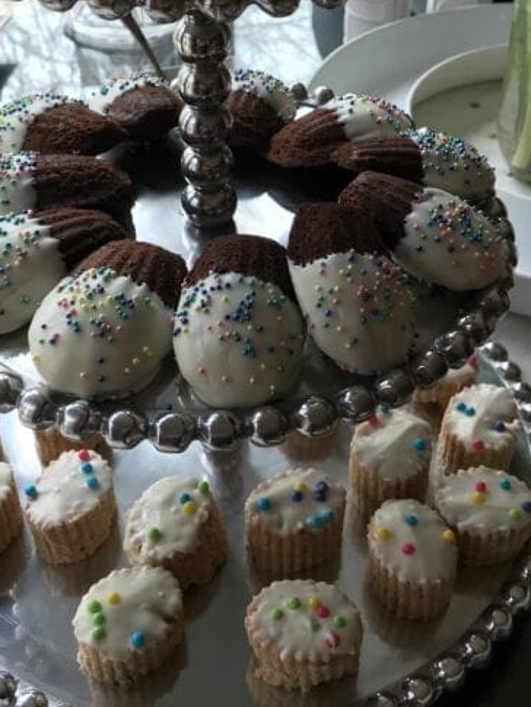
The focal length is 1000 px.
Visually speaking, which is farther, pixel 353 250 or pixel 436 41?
pixel 436 41

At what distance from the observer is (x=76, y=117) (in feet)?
2.20

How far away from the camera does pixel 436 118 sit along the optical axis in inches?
39.6

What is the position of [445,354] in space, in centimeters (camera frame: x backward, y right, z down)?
(-56, 10, 0)

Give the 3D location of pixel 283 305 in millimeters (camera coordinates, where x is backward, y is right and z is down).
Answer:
(-554, 10, -27)

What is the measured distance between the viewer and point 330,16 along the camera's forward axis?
123 cm

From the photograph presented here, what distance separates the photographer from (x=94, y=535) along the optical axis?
70 cm

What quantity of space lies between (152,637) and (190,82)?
34 cm

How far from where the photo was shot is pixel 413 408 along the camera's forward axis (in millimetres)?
816

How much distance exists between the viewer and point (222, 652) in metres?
0.66

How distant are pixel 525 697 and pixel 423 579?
0.30ft

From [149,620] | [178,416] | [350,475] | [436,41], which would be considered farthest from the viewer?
[436,41]

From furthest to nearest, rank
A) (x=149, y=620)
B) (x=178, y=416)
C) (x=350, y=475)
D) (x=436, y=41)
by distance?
(x=436, y=41)
(x=350, y=475)
(x=149, y=620)
(x=178, y=416)

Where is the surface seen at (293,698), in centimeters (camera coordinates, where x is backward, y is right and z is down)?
(-63, 2, 21)

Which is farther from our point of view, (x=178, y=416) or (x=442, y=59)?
(x=442, y=59)

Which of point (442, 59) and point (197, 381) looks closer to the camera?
point (197, 381)

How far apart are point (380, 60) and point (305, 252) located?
0.54m

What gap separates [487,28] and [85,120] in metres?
0.61

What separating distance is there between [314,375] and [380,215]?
0.11 m

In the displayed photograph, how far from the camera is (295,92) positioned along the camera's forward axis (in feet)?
2.63

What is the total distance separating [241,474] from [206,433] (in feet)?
0.92

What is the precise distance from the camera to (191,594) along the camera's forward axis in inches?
27.3

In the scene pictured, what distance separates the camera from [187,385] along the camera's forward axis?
0.56m
